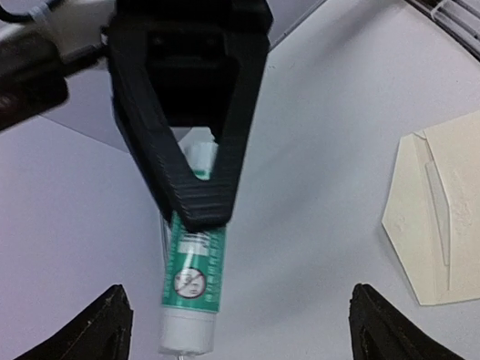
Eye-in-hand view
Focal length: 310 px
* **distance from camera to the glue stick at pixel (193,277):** 86 mm
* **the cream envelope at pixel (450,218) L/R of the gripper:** right
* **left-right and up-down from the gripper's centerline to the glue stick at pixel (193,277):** 14 mm to the left / 15 mm up
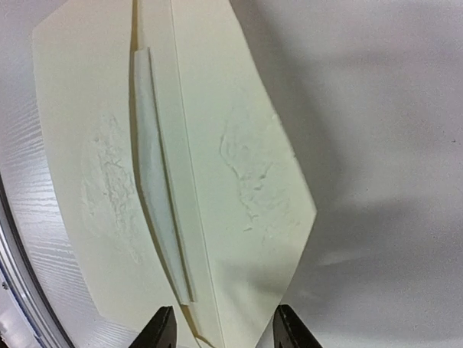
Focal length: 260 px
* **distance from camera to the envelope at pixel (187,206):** 119 mm
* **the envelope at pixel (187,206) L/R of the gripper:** left
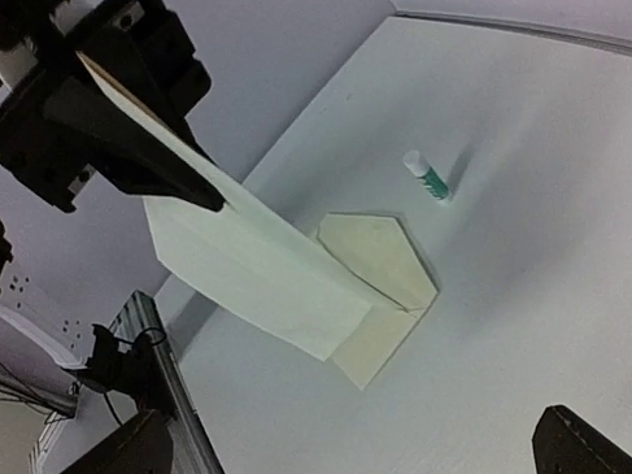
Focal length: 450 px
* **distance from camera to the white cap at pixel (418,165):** 451 mm
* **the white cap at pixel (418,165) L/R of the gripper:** right
